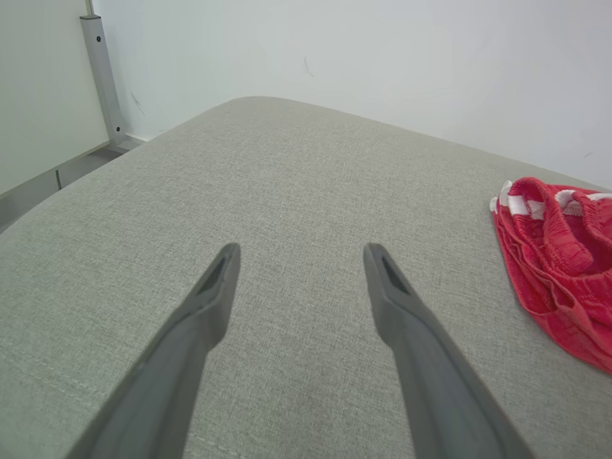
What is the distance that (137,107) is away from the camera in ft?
2.54

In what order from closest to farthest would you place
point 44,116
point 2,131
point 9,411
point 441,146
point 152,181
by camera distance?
point 9,411
point 152,181
point 441,146
point 2,131
point 44,116

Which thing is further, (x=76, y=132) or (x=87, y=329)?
(x=76, y=132)

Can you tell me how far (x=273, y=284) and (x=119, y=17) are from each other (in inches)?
30.60

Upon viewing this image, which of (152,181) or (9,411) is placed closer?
(9,411)

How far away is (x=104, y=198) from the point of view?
0.833ft

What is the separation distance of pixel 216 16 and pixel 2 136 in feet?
1.53

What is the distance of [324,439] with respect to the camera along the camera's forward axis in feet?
0.52

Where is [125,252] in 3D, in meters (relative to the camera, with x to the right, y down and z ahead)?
(-0.127, 0.017, 0.216)

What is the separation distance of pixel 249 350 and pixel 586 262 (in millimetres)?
216

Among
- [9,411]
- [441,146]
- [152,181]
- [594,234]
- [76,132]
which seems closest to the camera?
[9,411]

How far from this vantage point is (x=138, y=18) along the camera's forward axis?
2.099ft

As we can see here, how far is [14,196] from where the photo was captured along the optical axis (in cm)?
62.1

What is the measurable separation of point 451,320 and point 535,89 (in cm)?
53.7

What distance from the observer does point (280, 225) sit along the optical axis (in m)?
0.24

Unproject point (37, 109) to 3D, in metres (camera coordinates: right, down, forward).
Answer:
(-0.540, -0.241, 0.589)

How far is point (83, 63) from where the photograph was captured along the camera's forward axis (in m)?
0.64

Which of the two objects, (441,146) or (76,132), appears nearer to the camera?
(441,146)

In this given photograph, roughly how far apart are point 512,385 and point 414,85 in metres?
0.54

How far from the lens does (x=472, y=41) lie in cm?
51.5

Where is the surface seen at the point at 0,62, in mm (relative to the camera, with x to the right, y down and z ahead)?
(-539, -294, 500)

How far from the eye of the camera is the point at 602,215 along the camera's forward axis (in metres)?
0.23

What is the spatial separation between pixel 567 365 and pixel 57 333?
1.009ft
